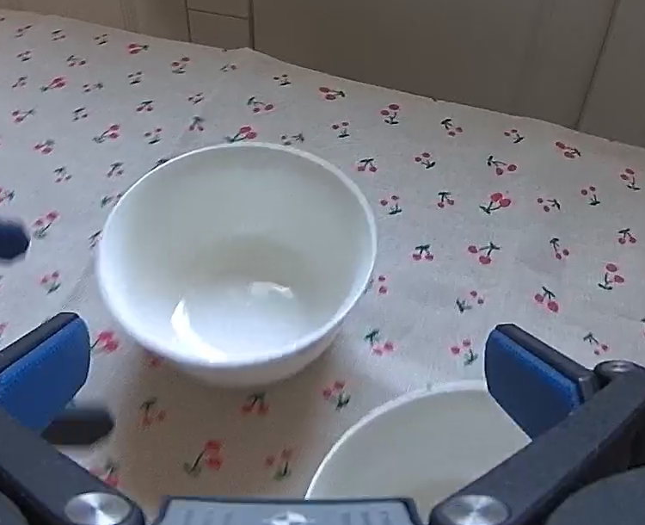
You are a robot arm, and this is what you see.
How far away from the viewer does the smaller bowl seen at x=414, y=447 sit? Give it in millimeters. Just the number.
212
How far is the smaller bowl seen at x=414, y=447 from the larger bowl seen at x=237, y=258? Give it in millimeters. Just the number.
130
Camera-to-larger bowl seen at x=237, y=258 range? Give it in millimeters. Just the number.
300
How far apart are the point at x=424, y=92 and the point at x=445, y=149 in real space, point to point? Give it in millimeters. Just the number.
339
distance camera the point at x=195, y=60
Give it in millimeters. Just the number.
408
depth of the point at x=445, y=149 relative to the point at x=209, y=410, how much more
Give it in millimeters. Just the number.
98
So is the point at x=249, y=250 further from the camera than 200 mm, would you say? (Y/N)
Y
